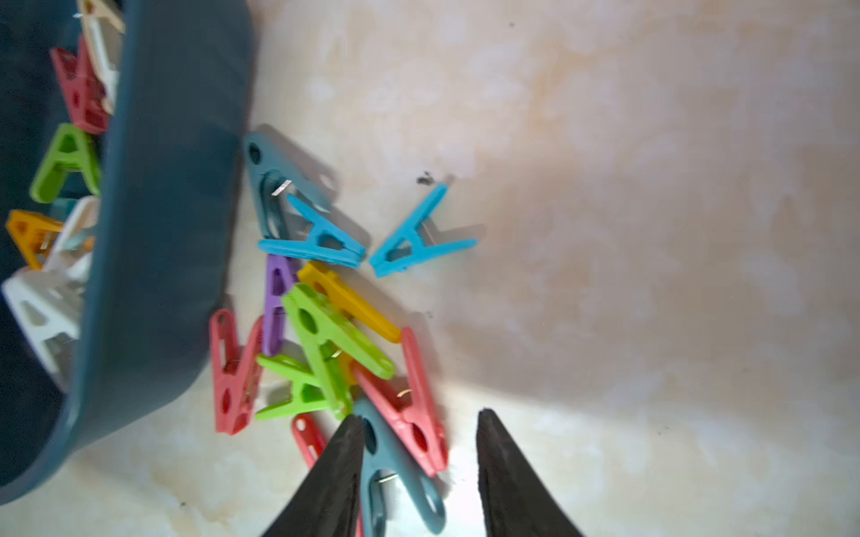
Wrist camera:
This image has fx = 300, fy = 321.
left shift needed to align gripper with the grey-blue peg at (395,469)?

Yes.

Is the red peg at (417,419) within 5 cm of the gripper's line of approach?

Yes.

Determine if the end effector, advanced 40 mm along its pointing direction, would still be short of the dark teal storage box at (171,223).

Yes.

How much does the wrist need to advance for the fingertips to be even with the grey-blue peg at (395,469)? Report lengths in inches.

0.6 in along the approach axis.

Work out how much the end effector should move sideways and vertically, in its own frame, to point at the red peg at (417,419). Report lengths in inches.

To line the gripper up with the red peg at (417,419) in its own frame, it should move 0.1 in to the left and 1.0 in down.

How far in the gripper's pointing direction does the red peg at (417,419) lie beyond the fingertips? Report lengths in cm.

2.4 cm more.

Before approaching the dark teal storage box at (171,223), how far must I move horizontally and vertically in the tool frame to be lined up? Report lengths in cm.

The sideways and vertical offset from the gripper's axis to the dark teal storage box at (171,223) is 10.1 cm to the left and 4.7 cm up.

